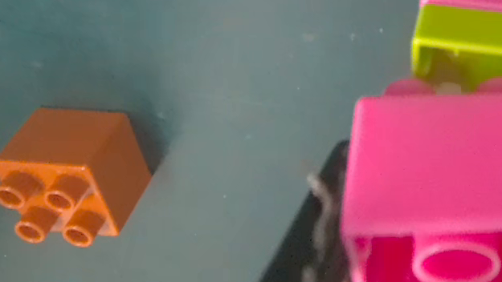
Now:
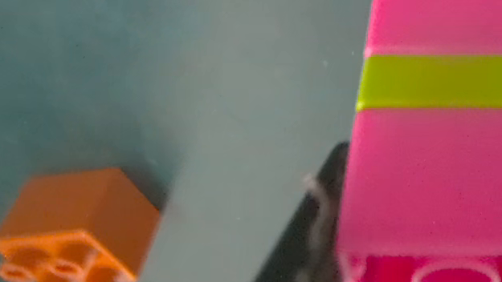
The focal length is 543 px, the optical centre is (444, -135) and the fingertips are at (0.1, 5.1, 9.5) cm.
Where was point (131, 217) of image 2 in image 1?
[128, 167]
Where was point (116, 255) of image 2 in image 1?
[107, 202]
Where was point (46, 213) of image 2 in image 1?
[50, 143]
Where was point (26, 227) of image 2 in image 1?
[28, 153]
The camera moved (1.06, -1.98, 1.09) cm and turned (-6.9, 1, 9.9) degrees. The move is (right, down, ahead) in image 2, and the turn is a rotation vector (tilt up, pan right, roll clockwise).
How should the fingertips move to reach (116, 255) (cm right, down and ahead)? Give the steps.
In image 1: (107, 202)
Lens distortion: small
Without the rotation = (107, 202) rotated by (6.9, -1, -9.9) degrees = (172, 169)
Shift in y = 169 − 255 = -86 px
Pixels from centre = 169 − (-135) = 304 px
Depth = (focal length × move down − pixels from centre × move ahead) / shift = (543 × (-1.98) − 304 × 1.09) / (-86) = (-1075.14 − 331.36) / (-86) = -1406.5 / (-86) = 16.4 cm
Right of the camera ≈ -10.0 cm
Down from the camera ≈ 11.1 cm
From the fingertips = (right, down, depth) − fingertips = (-10.0, 11.1, 16.4) − (0.1, 5.1, 9.5) = (-10.1, 6.0, 6.9) cm
Is that point where the fingertips would close? no
